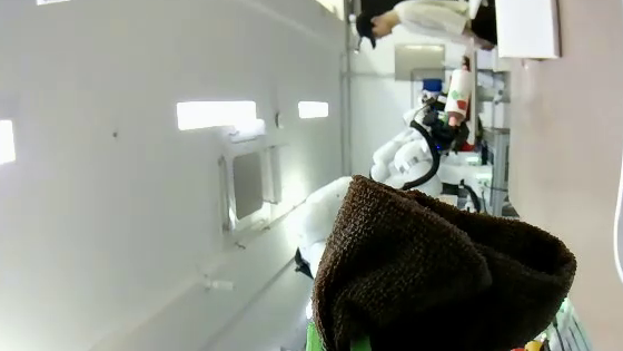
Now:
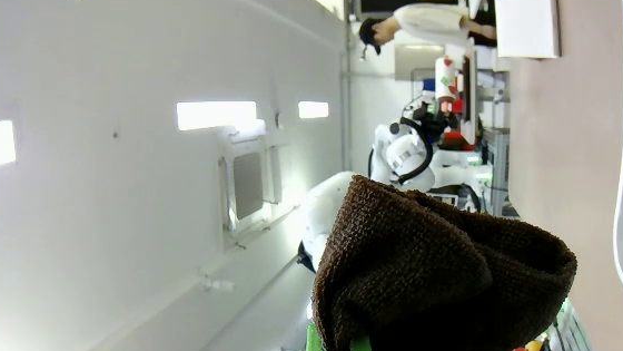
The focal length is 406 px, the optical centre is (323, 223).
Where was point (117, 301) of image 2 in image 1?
[116, 301]
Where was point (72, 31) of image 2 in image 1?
[72, 31]
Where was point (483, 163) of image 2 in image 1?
[483, 163]
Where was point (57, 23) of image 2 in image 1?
[57, 23]
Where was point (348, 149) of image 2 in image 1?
[348, 149]
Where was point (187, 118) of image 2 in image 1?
[186, 118]
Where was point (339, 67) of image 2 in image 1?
[339, 67]
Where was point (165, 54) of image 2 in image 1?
[165, 53]
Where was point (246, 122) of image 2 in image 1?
[246, 121]
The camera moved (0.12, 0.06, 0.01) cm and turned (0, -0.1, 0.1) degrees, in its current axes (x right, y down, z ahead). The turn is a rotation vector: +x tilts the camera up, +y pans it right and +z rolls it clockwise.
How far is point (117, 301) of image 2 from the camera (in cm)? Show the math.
In image 1: (116, 301)
Lens distortion: too large to triangulate
Depth by eye ≈ 205.4 cm
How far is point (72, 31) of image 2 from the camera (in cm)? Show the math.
In image 1: (72, 31)
Lens distortion: too large to triangulate
Depth by eye ≈ 163.8 cm
